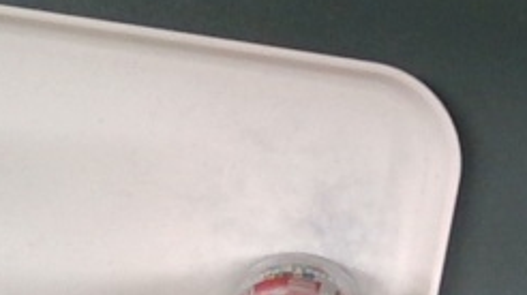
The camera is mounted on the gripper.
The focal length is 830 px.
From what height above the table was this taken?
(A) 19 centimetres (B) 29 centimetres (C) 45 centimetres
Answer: B
